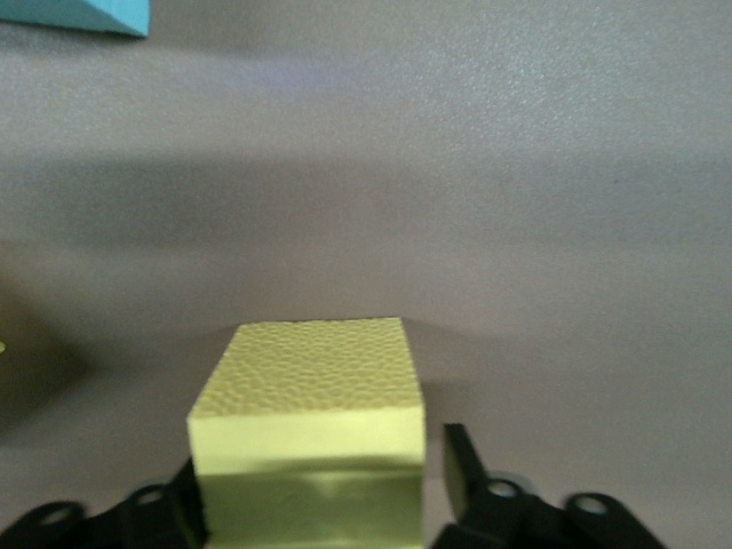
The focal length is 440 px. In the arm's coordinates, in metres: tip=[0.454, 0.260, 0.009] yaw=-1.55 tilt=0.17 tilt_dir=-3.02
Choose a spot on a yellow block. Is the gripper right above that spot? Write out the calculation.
Yellow block: at (305, 456)
Going straight down, the gripper lands at: (339, 437)
Error right in the image ≈ -0.006 m
Error up in the image ≈ 0.028 m (as if seen from straight overhead; perspective puts the point's pixel below the landing spot)
Image right, in the arm's axes = (cos(yaw), sin(yaw)) = (cos(-1.55), sin(-1.55)) = (0.021, -1.000)
Image up, in the arm's axes = (-sin(yaw), cos(yaw)) = (1.000, 0.021)
Move = error right * image right + error up * image up = -0.006 * (0.021, -1.000) + 0.028 * (1.000, 0.021) = (0.028, 0.007) m
New position = tip + move = (0.454, 0.260) + (0.028, 0.007) = (0.482, 0.267) m
Length of the move = sqrt(0.028^2 + 0.007^2) = 0.029 m
Lined up (within 0.02 m)? 0.029 >= 0.02, so no
